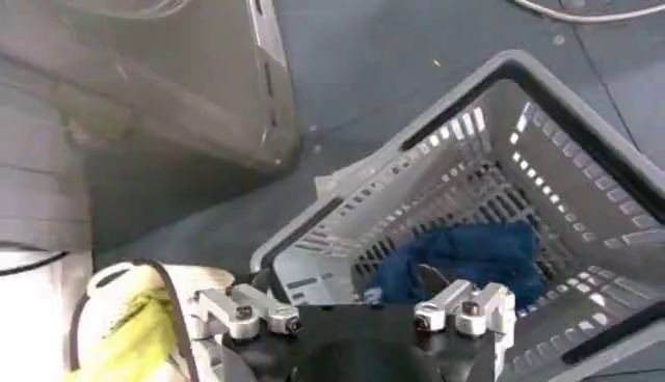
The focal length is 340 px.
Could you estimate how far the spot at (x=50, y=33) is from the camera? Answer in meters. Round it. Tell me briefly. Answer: It's 0.32 m away.
